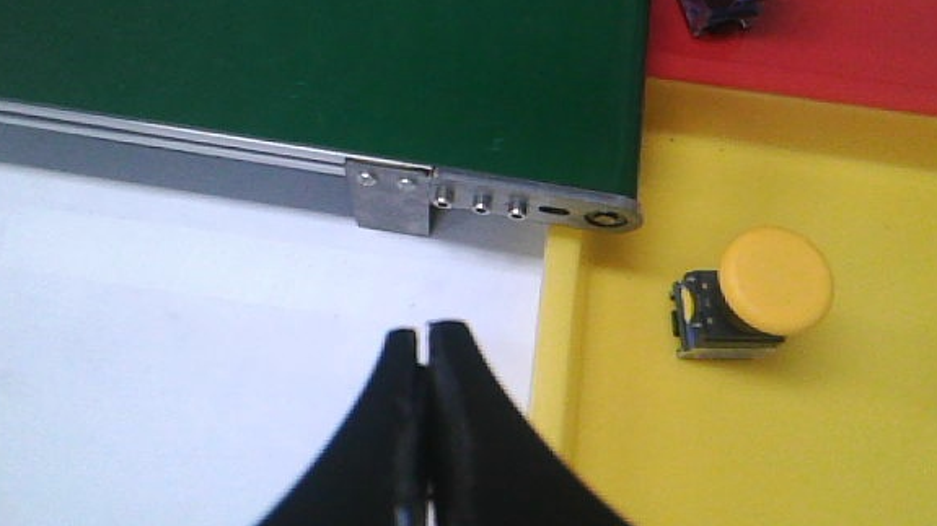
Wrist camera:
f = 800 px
Q1. If you read the photo like a line of Hebrew text, does the red plastic tray @ 851,30 come after or before the middle?
(A) after
(B) before
A1. B

Q2. Moving sideways, through which edge could the yellow tray @ 792,464 leave the frame only after the longer trip: right or left?
(A) right
(B) left
A2. B

Q3. Is the strip of image to the left of the yellow tray @ 792,464 narrower than the strip to its right?
(A) no
(B) yes
A3. A

